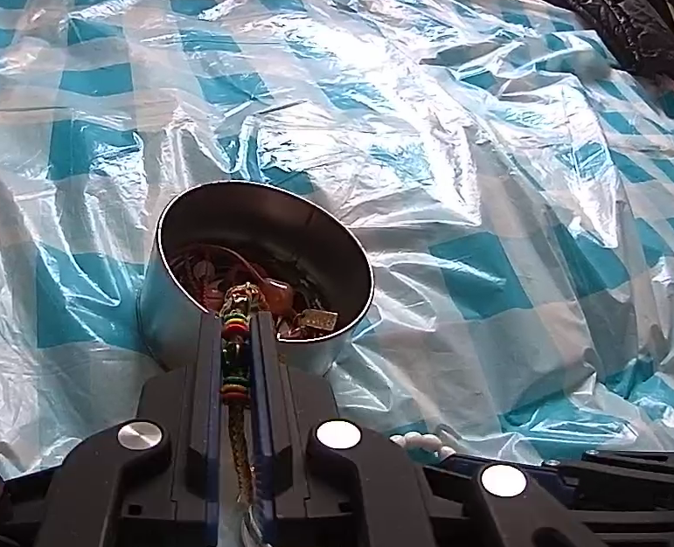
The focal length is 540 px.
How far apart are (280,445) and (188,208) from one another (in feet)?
0.581

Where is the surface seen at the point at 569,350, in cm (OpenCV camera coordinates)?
(14.0, 4.9, 29.9)

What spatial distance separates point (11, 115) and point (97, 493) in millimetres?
307

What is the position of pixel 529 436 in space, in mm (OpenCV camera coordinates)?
(100, 84, 254)

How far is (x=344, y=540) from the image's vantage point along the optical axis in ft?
0.245

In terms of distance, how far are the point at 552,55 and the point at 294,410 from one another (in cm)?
74.4

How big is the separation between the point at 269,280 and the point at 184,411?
6.62 inches

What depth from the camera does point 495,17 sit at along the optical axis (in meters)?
0.779

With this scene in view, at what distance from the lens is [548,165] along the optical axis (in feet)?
1.517

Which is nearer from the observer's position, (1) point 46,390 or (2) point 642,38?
(1) point 46,390

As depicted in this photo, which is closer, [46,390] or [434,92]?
[46,390]

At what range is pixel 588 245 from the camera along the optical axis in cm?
37.0

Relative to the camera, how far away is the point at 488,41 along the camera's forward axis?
0.676m

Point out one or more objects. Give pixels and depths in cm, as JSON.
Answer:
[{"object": "metal tin", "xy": [257, 229], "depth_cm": 27.0}]

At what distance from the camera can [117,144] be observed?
29.9cm

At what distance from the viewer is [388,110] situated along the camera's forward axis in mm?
446

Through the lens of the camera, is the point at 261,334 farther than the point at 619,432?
No

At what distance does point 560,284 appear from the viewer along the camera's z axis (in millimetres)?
335
